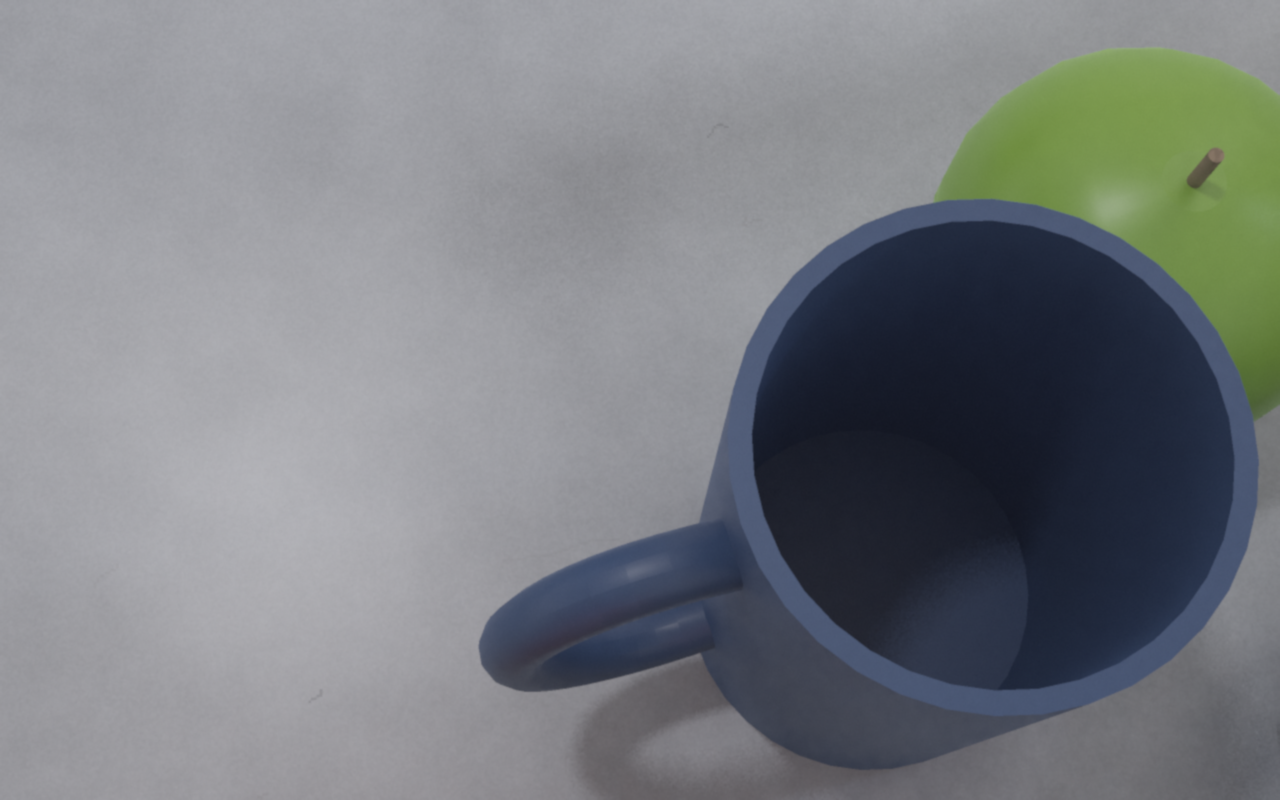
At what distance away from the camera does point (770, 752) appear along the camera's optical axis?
0.31 metres

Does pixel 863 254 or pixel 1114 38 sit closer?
pixel 863 254

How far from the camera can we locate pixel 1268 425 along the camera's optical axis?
1.075ft

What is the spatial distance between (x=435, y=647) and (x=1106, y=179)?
0.474 feet

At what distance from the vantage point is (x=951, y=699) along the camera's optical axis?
20.2 cm

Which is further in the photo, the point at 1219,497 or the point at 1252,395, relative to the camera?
the point at 1252,395

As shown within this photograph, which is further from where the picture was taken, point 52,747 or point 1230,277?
point 52,747

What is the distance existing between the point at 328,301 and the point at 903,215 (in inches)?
5.80

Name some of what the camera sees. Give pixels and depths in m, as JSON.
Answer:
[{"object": "mug", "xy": [933, 497], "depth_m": 0.319}]

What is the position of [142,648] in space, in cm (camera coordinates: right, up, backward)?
(-9.1, -4.6, -31.3)

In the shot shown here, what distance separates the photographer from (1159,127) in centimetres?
27.3

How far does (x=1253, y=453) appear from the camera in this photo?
21.0cm

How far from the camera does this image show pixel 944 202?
219mm

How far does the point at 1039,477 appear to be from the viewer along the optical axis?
291mm

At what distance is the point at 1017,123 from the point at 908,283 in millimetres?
59

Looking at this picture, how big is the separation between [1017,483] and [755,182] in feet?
0.27

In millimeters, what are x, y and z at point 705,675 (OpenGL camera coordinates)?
(12, -51, -313)

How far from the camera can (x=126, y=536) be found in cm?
31.8
